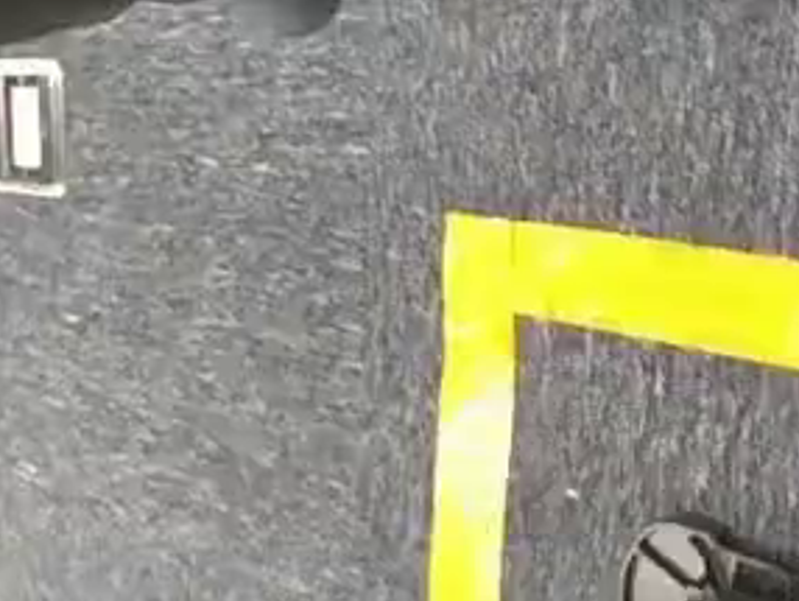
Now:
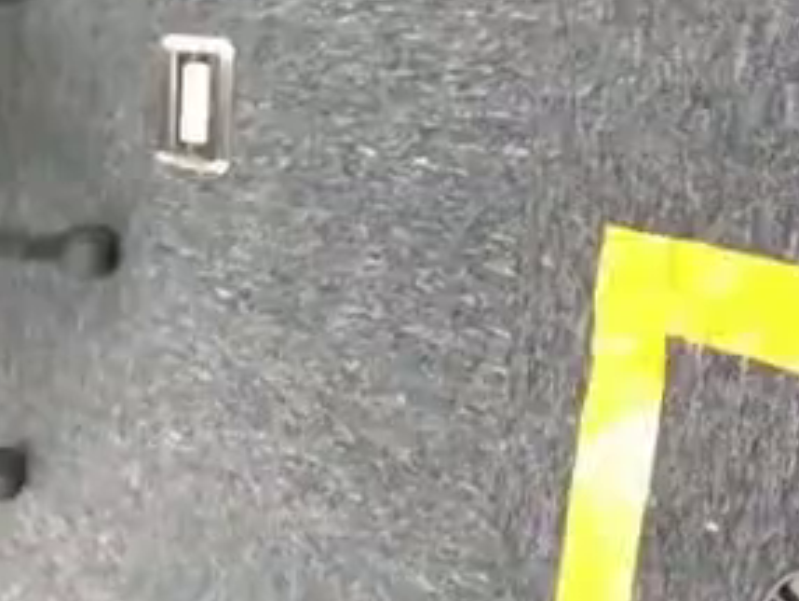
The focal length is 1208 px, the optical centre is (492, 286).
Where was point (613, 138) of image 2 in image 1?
[448, 129]
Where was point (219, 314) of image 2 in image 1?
[67, 339]
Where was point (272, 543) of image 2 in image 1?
[141, 565]
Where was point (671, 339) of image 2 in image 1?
[519, 317]
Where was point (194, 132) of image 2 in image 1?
[28, 157]
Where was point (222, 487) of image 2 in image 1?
[84, 515]
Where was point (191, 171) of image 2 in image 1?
[27, 197]
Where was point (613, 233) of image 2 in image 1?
[454, 220]
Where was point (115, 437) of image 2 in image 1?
out of view
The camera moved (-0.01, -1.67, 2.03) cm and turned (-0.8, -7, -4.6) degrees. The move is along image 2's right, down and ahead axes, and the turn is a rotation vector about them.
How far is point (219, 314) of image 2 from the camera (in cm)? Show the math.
Same point in image 1: (67, 339)
Lens distortion: small
Corrected for the turn = (67, 339) rotated by (0.8, 7, 4.6) degrees = (225, 293)
Shift in y = 293 - 314 = -21 px
Pixels from centre = 293 - 286 = 7 px
Depth = (focal length × move down - pixels from centre × move ahead) / shift = (1208 × (-1.67) - 7 × 2.03) / (-21) = (-2017.36 - 14.21) / (-21) = -2031.57 / (-21) = 96.7 cm
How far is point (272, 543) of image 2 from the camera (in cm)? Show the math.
Same point in image 1: (141, 565)
Lens distortion: small
Corrected for the turn = (141, 565) rotated by (0.8, 7, 4.6) degrees = (277, 517)
Shift in y = 517 - 543 = -26 px
Pixels from centre = 517 - 286 = 231 px
Depth = (focal length × move down - pixels from centre × move ahead) / shift = (1208 × (-1.67) - 231 × 2.03) / (-26) = (-2017.36 - 468.93) / (-26) = -2486.29 / (-26) = 95.6 cm
